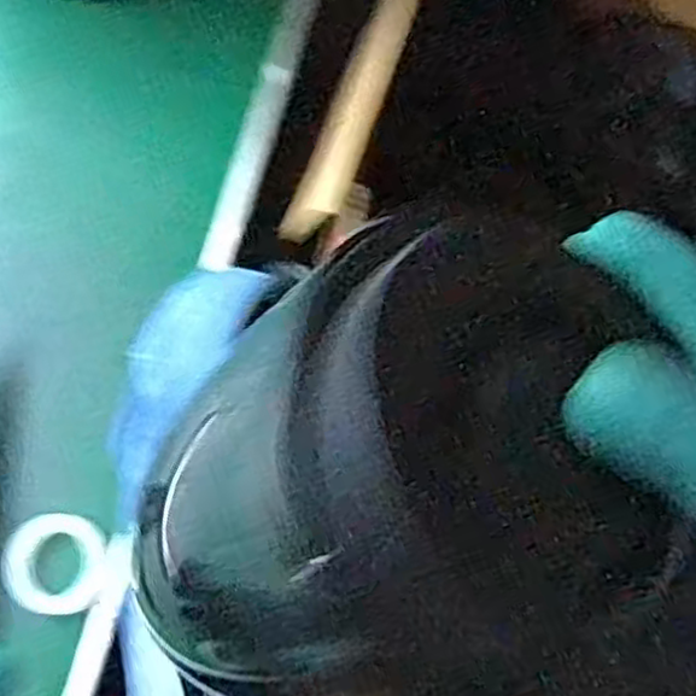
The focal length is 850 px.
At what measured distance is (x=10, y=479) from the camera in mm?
529

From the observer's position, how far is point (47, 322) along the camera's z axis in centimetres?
56.0

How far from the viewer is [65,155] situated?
596mm

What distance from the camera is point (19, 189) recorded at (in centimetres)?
58.6

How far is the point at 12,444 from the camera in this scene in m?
0.535

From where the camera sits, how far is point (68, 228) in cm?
58.9

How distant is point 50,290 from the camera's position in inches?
22.16

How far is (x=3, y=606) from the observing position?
0.495 m
